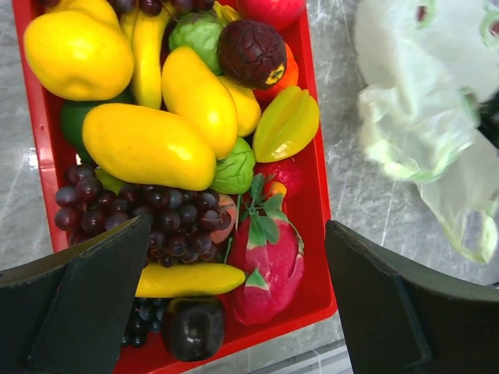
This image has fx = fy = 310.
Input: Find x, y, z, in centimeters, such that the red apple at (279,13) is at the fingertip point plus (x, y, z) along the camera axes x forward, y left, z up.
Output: (17.2, -3.9, 20.4)
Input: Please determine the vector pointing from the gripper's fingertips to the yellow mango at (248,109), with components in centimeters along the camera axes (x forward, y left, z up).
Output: (18.4, -0.6, 10.5)
